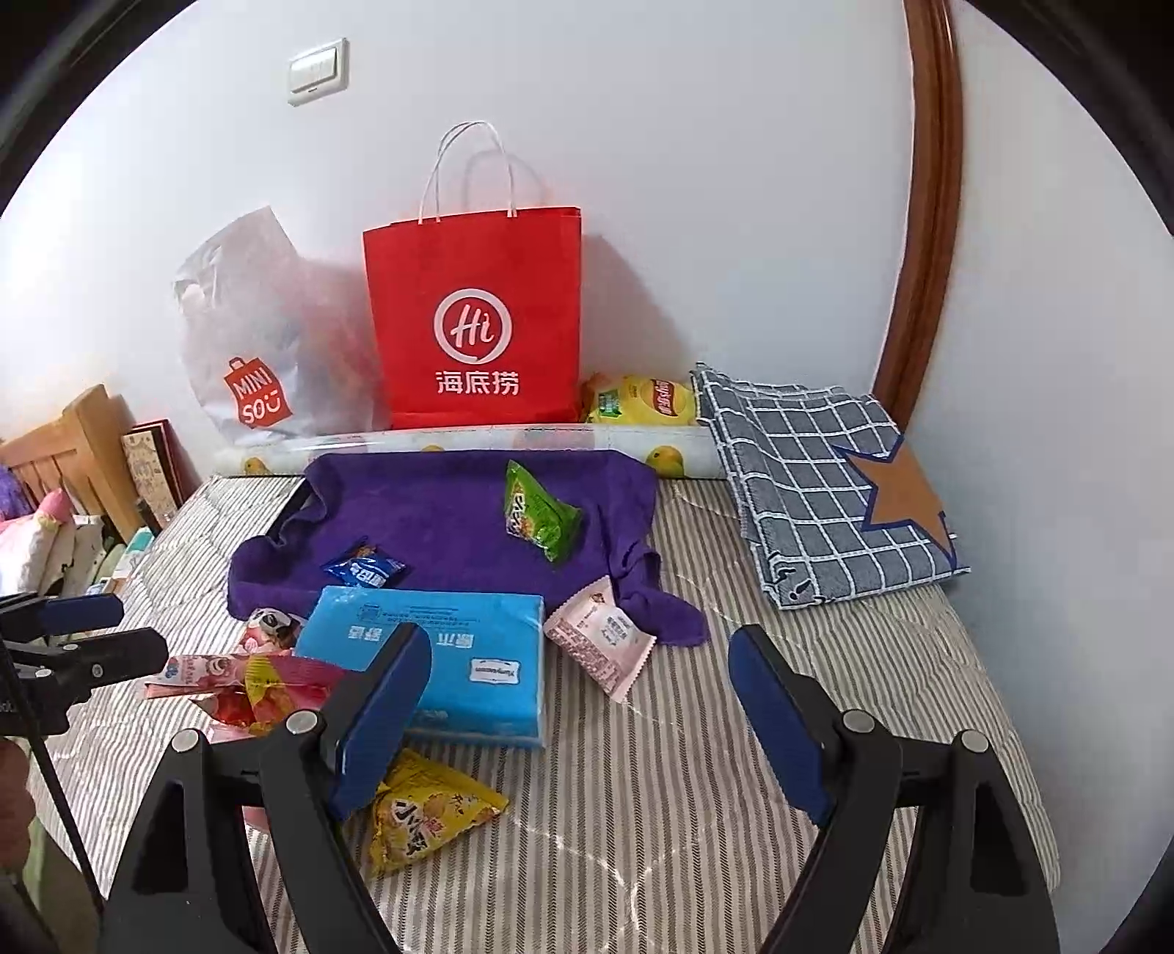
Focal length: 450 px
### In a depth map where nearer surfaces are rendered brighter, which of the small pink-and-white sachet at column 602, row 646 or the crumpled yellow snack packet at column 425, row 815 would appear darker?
The small pink-and-white sachet.

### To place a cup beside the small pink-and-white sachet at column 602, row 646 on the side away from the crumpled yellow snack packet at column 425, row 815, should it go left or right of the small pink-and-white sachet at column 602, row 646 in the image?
Right.

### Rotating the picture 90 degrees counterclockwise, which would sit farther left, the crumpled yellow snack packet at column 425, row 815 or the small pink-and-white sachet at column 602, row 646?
The small pink-and-white sachet.

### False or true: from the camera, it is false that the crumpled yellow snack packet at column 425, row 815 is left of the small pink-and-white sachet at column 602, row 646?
False.

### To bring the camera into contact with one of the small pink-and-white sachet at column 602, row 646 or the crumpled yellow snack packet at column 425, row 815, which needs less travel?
The crumpled yellow snack packet.

